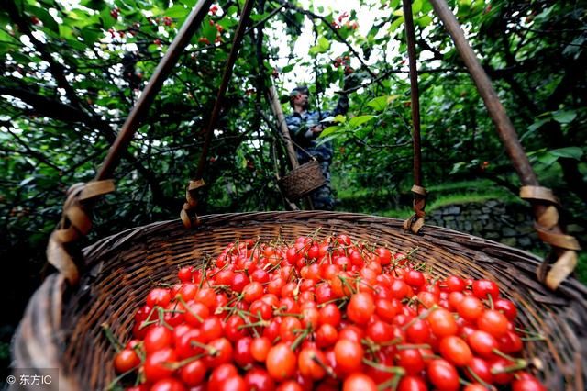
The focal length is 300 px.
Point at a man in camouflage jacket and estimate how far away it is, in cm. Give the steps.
Position in the image: (308, 140)
Opposite edges: (304, 86), (325, 209)
Size in pixels = √((325 - 304)² + (209 - 86)²) = 125 px
Real size ≈ 122.0 cm
Depth = focal length × real size / size in pixels = 300 × 122.0 / 125 = 292.8 cm
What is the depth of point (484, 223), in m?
3.378
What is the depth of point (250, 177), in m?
2.264
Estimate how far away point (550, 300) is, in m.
0.898
